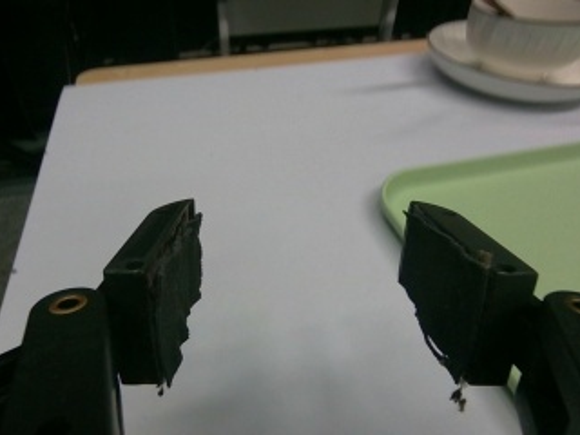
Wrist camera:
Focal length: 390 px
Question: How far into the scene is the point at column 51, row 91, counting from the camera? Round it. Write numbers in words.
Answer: one hundred thirty-two centimetres

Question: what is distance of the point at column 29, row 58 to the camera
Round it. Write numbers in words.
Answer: one hundred twenty-four centimetres

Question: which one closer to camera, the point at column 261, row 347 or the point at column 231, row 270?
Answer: the point at column 261, row 347

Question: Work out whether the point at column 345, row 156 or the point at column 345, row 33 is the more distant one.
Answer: the point at column 345, row 33

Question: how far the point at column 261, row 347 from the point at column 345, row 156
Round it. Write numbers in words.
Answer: seventeen centimetres

